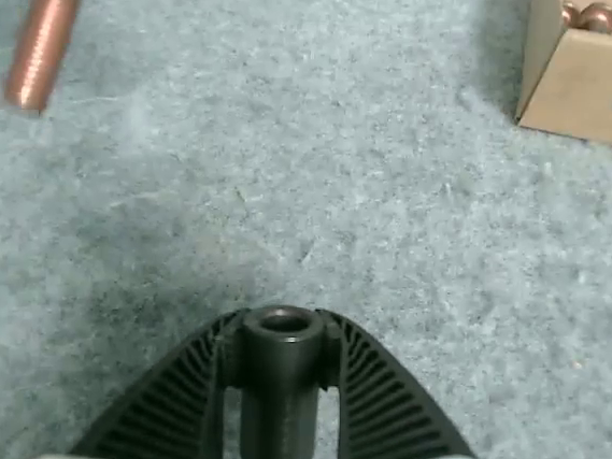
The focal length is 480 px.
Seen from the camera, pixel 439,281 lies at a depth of 7.5 in.
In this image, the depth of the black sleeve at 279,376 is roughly 4.3 in.
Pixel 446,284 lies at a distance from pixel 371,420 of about 4.4 in.
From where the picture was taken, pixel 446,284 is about 7.5 in away.
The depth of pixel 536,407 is 6.5 in.
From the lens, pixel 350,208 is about 8.3 in away.
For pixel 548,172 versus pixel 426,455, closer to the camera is pixel 426,455.
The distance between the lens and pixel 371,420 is 3.5 in.
